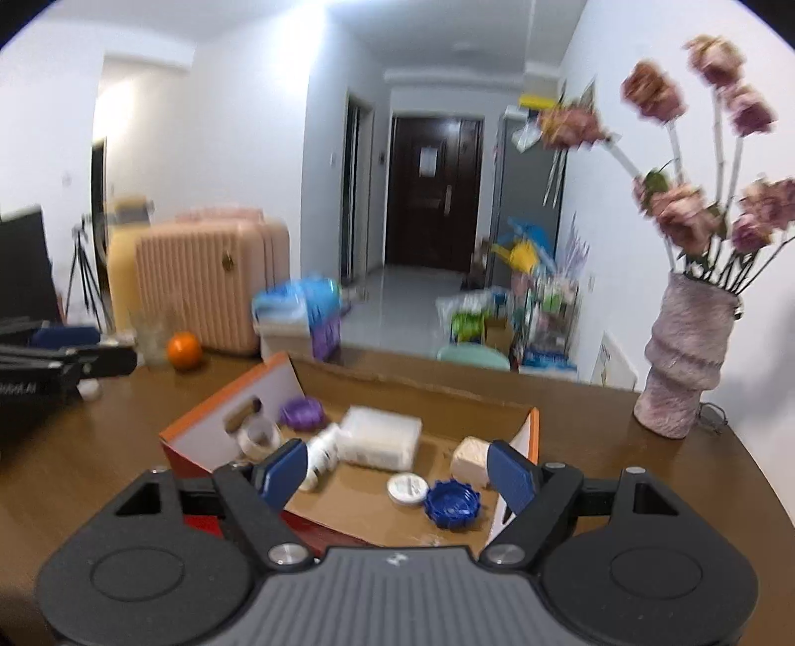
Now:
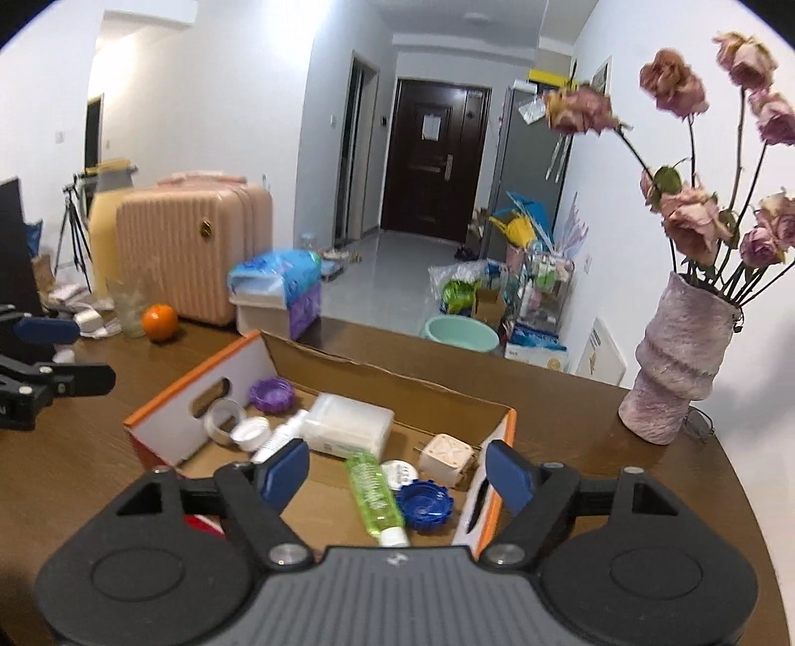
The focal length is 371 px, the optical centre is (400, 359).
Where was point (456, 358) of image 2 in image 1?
[474, 374]
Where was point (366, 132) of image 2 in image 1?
[365, 170]
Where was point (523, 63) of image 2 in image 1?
[513, 90]
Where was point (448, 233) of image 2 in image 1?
[452, 265]
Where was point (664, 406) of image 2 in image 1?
[676, 400]
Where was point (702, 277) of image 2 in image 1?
[699, 272]
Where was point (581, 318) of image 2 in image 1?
[589, 336]
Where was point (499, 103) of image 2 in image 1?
[492, 132]
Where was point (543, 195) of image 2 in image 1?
[543, 219]
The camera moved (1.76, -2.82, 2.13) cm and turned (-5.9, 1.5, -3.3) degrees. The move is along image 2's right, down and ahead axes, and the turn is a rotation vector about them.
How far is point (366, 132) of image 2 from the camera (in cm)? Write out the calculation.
Same point in image 1: (365, 170)
Lens distortion: too large to triangulate
Depth by eye ≈ 343.5 cm
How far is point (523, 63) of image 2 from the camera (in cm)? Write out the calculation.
Same point in image 1: (513, 90)
Lens distortion: too large to triangulate
Depth by eye ≈ 309.4 cm
